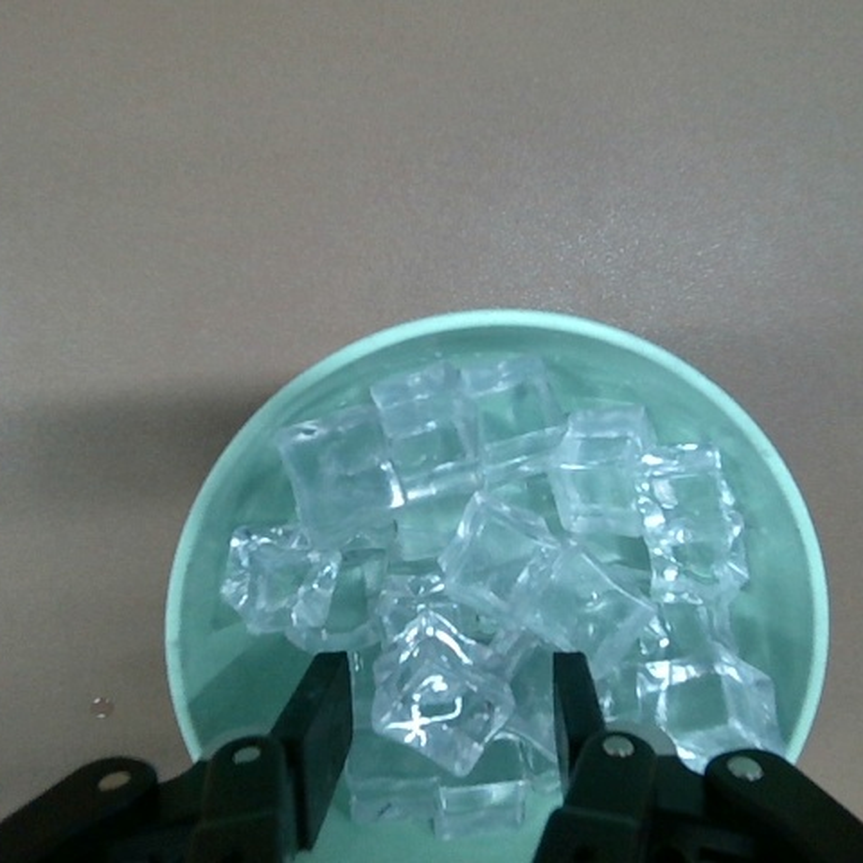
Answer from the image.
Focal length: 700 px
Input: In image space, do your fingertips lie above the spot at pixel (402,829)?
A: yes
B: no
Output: A
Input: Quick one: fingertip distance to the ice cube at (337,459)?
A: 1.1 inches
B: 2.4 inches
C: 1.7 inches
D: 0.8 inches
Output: B
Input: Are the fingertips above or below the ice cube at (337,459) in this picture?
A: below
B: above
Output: A
